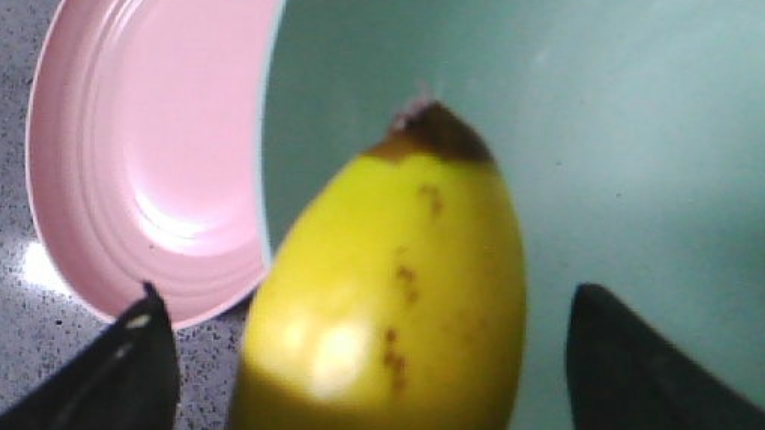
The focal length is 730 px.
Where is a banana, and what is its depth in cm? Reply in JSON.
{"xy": [373, 396], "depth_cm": 9.2}
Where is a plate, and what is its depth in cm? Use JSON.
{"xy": [143, 113], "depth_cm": 36.0}
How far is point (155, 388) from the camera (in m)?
0.10
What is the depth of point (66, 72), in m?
0.38
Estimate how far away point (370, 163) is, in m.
0.10
